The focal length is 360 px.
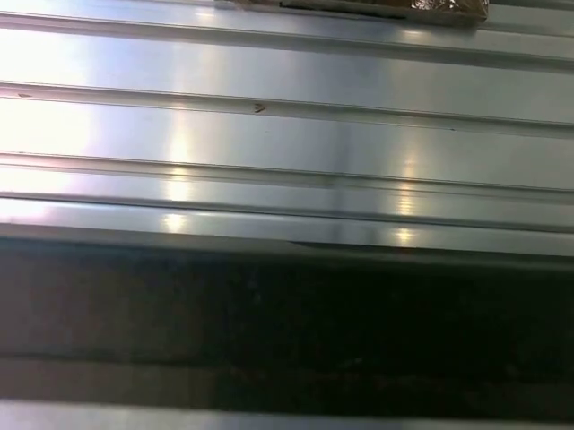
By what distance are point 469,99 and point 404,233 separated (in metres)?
0.088

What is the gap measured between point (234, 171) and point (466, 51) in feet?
0.508

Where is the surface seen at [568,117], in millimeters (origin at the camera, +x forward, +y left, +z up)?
(208, -168, 60)

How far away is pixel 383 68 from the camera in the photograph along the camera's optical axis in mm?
208

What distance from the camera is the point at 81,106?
0.661ft

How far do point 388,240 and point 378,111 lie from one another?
0.075 m

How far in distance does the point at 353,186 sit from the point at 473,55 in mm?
106

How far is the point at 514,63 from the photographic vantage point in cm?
20.9

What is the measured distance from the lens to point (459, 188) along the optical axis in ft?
0.686

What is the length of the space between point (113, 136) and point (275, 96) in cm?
9.6

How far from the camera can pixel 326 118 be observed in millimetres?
207

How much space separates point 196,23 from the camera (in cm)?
20.5

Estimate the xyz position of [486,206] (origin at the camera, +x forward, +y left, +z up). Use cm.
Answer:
(20.9, -11.9, 0.7)

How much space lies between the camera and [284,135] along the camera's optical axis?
0.206m

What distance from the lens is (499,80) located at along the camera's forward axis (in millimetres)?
209

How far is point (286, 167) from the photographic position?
206 mm

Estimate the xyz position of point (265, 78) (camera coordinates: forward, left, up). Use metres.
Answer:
(0.206, 0.011, 0.082)

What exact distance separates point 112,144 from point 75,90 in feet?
0.125
